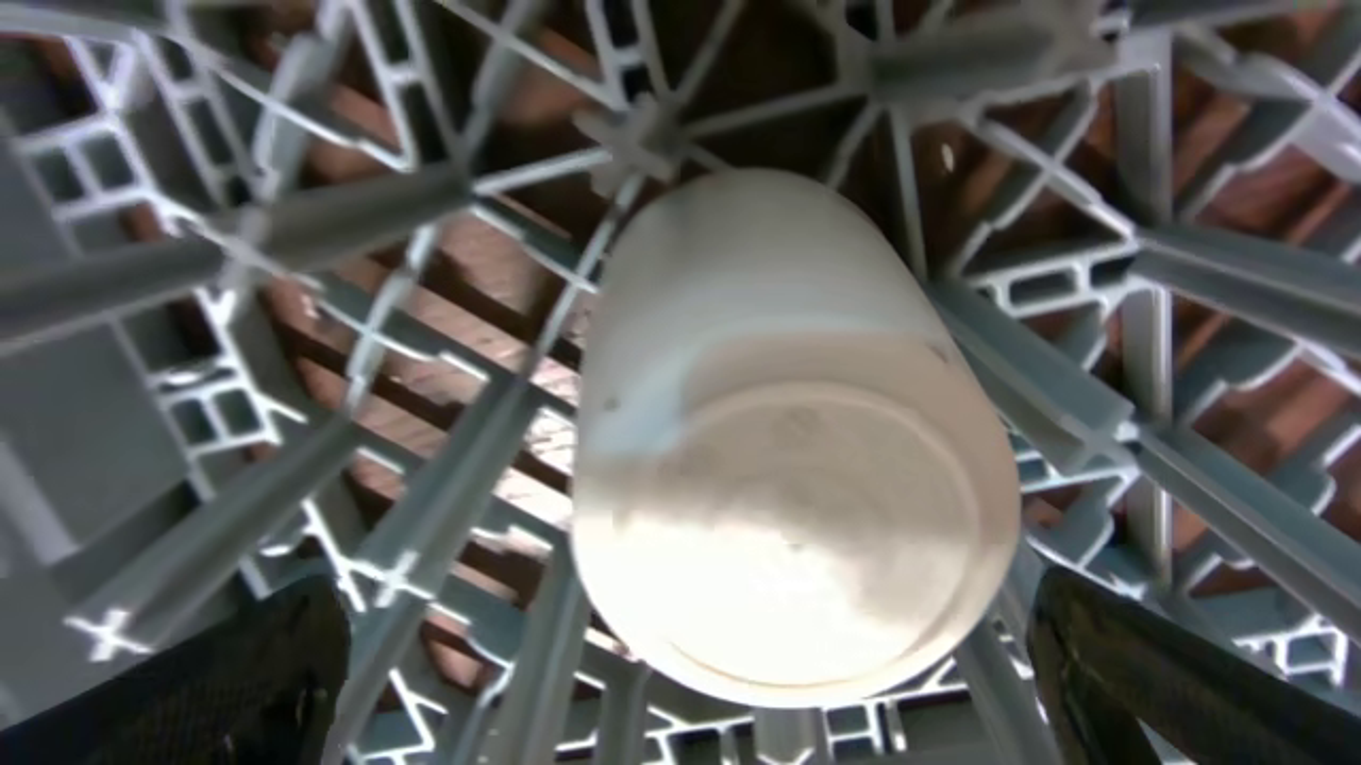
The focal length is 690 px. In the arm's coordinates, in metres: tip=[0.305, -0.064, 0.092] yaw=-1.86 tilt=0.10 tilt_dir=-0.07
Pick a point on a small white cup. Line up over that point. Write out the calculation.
Small white cup: at (787, 428)
Going straight down, the gripper lands at: (672, 632)
Gap right in the image ~ 0.013 m
Gap up in the image ~ 0.033 m
Image right, in the arm's axes = (cos(yaw), sin(yaw)) = (cos(-1.86), sin(-1.86)) = (-0.285, -0.958)
Image up, in the arm's axes = (-sin(yaw), cos(yaw)) = (0.958, -0.285)
Move = gap right * image right + gap up * image up = 0.013 * (-0.285, -0.958) + 0.033 * (0.958, -0.285) = (0.028, -0.022) m
Goal = tip + move = (0.305, -0.064) + (0.028, -0.022) = (0.333, -0.086) m
Distance to move = sqrt(0.028**2 + (-0.022)**2) = 0.036 m
Lined up before the move (within 0.02 m)? 0.036 >= 0.02, so no
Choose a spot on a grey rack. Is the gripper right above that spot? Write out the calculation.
Grey rack: at (194, 256)
Going straight down, the gripper lands at: (672, 632)
Gap right in the image ~ -0.066 m
Gap up in the image ~ 0.049 m
Image right, in the arm's axes = (cos(yaw), sin(yaw)) = (cos(-1.86), sin(-1.86)) = (-0.285, -0.958)
Image up, in the arm's axes = (-sin(yaw), cos(yaw)) = (0.958, -0.285)
Move = gap right * image right + gap up * image up = -0.066 * (-0.285, -0.958) + 0.049 * (0.958, -0.285) = (0.066, 0.049) m
Goal = tip + move = (0.305, -0.064) + (0.066, 0.049) = (0.371, -0.015) m
Distance to move = sqrt(0.066**2 + 0.049**2) = 0.082 m
Lined up (within 0.02 m)? 0.082 >= 0.02, so no
